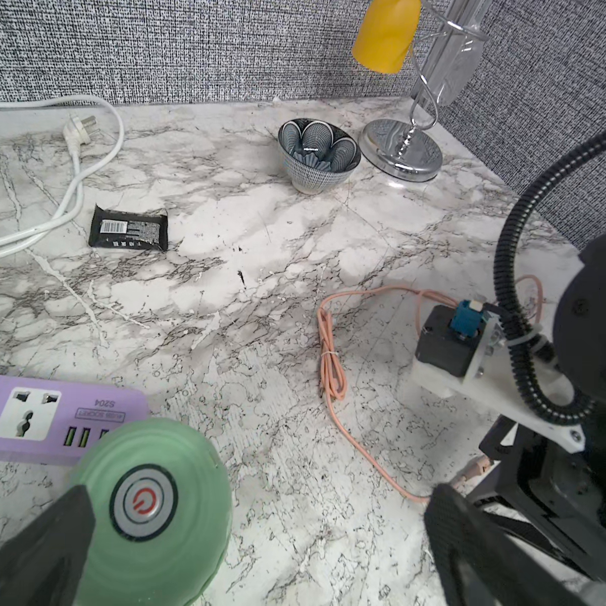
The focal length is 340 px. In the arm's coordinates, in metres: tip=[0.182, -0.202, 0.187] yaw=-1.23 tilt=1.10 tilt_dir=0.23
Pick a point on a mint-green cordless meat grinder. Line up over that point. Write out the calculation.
Mint-green cordless meat grinder: at (151, 515)
Spot straight below the gripper: (223, 524)
Error right in the image ≈ -0.031 m
Error up in the image ≈ 0.002 m
Image right, in the arm's axes = (cos(yaw), sin(yaw)) = (cos(-1.23), sin(-1.23)) = (0.334, -0.942)
Image up, in the arm's axes = (-sin(yaw), cos(yaw)) = (0.942, 0.334)
Move = error right × image right + error up × image up = -0.031 × (0.334, -0.942) + 0.002 × (0.942, 0.334) = (-0.008, 0.030) m
Goal = tip + move = (0.182, -0.202) + (-0.008, 0.030) = (0.174, -0.172) m
Length of the move = √((-0.008)² + 0.030²) = 0.031 m
Lined up to begin with (within 0.02 m)? 0.031 ≥ 0.02, so no
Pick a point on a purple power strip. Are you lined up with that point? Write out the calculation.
Purple power strip: at (10, 414)
Spot straight below the gripper: (223, 524)
Error right in the image ≈ -0.137 m
Error up in the image ≈ 0.066 m
Image right, in the arm's axes = (cos(yaw), sin(yaw)) = (cos(-1.23), sin(-1.23)) = (0.334, -0.942)
Image up, in the arm's axes = (-sin(yaw), cos(yaw)) = (0.942, 0.334)
Move = error right × image right + error up × image up = -0.137 × (0.334, -0.942) + 0.066 × (0.942, 0.334) = (0.016, 0.151) m
Goal = tip + move = (0.182, -0.202) + (0.016, 0.151) = (0.198, -0.051) m
Length of the move = √(0.016² + 0.151²) = 0.152 m
Lined up (within 0.02 m)? 0.152 ≥ 0.02, so no
